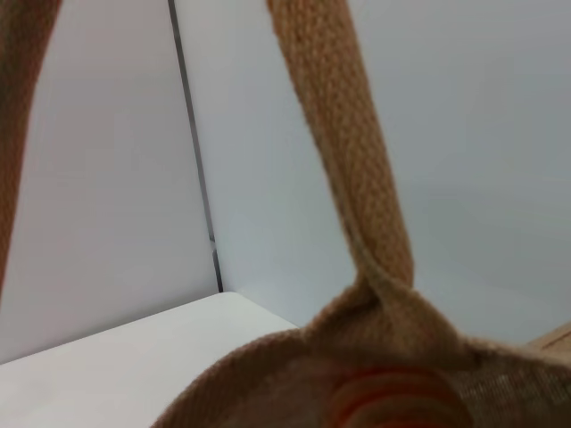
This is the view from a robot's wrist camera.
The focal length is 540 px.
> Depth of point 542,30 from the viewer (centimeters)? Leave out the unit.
35
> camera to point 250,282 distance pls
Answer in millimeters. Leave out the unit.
803
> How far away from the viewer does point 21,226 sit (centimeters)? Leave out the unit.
72
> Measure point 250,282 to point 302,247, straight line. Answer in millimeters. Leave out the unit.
184
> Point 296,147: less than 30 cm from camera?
no
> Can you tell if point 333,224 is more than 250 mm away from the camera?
yes
